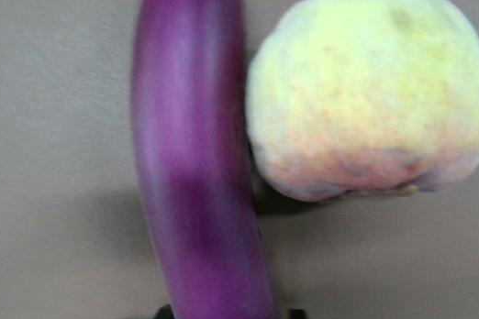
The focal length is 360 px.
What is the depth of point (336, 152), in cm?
9.9
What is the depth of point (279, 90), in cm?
10.2
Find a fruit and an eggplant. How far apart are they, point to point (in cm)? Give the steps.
Fruit: at (372, 82), depth ≈ 9.1 cm
Eggplant: at (190, 141), depth ≈ 10.9 cm
Gap in the image plane ≈ 5.1 cm
Depth gap = 10.9 − 9.1 = 1.8 cm
Straight-line distance = √(gap in the image plane² + depth gap²) = √(5.1² + 1.8²) = 5.4 cm
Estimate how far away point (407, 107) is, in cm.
9.2
